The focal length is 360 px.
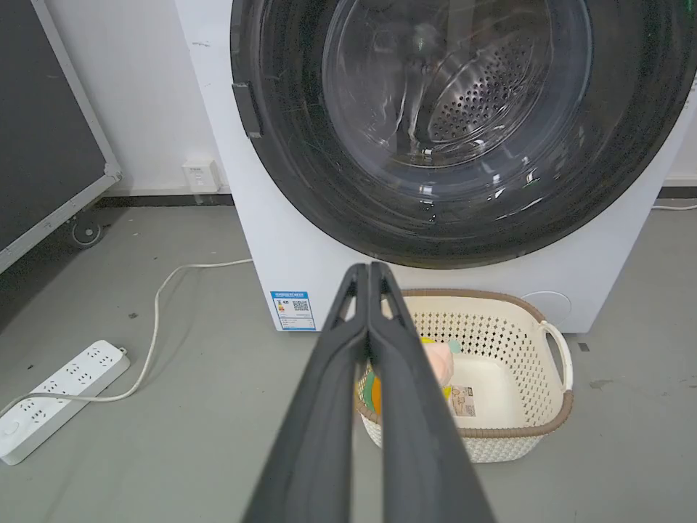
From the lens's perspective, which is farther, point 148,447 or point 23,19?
point 23,19

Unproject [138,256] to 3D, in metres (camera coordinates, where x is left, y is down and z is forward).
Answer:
(0.608, -0.014, 1.064)

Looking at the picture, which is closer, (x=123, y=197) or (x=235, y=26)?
(x=235, y=26)

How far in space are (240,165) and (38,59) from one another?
80.8cm

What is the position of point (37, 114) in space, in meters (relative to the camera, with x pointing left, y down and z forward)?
(0.767, -0.363, 0.887)

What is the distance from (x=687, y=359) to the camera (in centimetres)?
59.9

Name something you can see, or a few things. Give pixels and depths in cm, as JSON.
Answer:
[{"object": "door", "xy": [279, 159], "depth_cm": 44.9}]

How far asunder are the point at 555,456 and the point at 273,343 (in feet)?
1.776

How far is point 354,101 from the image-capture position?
444 millimetres

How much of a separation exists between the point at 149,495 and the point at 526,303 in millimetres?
655

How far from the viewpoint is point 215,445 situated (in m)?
0.603

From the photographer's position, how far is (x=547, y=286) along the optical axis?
22.51 inches

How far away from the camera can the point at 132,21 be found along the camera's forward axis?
0.894m

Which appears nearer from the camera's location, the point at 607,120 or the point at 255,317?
the point at 607,120

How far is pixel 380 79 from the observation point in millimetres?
429

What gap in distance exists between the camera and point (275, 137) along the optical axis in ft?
1.423

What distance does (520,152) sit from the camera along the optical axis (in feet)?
1.492

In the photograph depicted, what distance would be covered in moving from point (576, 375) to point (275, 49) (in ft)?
2.298
